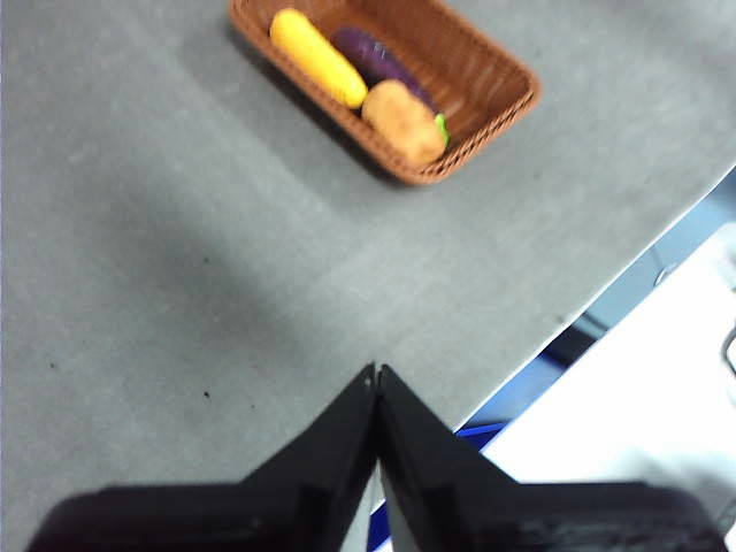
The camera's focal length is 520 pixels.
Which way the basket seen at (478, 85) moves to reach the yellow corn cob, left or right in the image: left.
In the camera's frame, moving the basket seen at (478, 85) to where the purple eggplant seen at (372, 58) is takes 11 centimetres left, 2 centimetres up and 3 centimetres back.
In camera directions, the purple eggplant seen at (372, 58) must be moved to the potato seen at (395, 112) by 2 centimetres right, 6 centimetres down and 3 centimetres back.
